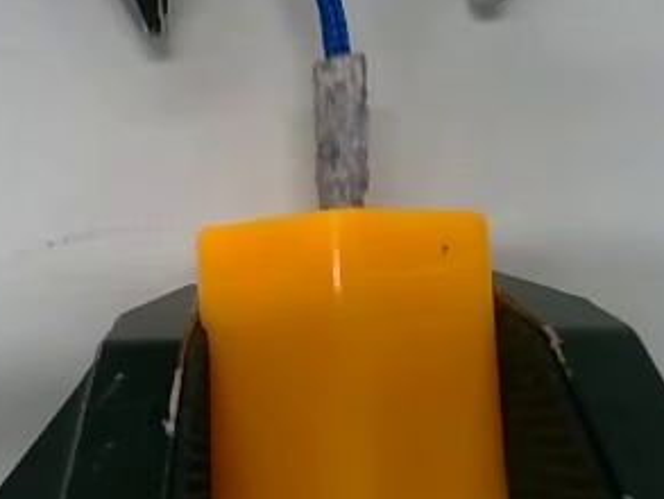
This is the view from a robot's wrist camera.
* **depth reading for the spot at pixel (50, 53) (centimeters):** 10.5
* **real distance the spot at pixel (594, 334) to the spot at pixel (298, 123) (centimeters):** 4.7
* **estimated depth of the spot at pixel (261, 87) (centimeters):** 11.0
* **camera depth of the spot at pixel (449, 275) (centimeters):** 8.5
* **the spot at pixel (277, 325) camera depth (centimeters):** 8.2
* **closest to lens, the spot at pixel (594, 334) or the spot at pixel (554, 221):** spot at pixel (594, 334)
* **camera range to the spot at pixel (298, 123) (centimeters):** 11.0
